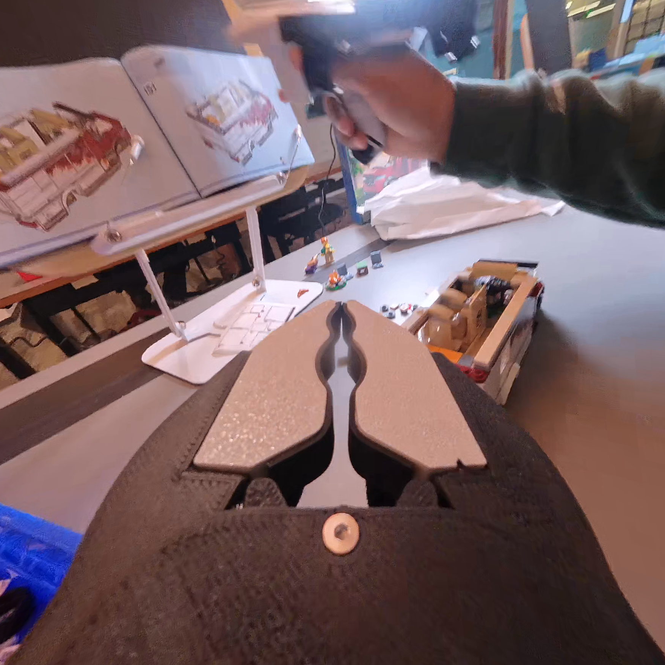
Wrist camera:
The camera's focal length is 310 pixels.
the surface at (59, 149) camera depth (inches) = 9.8
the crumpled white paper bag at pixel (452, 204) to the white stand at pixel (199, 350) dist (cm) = 47.3
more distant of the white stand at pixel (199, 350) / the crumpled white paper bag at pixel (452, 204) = crumpled white paper bag
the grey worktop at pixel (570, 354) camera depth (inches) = 9.4
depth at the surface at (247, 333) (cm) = 38.6
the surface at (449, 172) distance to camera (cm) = 26.8
